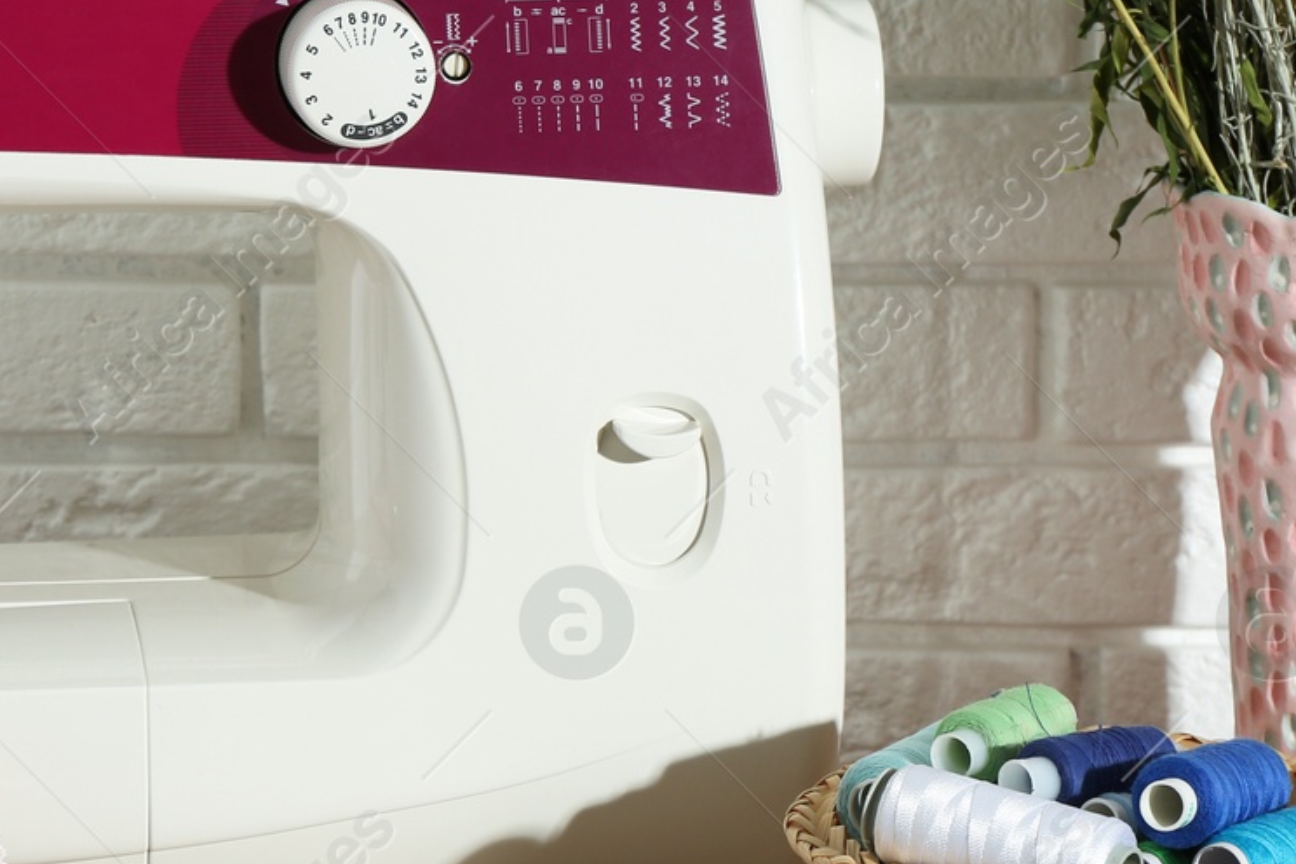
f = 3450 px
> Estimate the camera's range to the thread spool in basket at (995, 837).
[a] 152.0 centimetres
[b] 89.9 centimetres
b
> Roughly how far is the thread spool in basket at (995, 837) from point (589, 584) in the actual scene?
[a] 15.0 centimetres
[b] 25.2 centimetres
a
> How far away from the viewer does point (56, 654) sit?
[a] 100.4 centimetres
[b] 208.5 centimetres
a
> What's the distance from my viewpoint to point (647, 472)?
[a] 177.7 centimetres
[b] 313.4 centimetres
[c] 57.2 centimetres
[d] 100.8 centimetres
d
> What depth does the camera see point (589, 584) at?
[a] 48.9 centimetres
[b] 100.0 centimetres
b
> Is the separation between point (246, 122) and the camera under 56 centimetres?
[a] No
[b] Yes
a
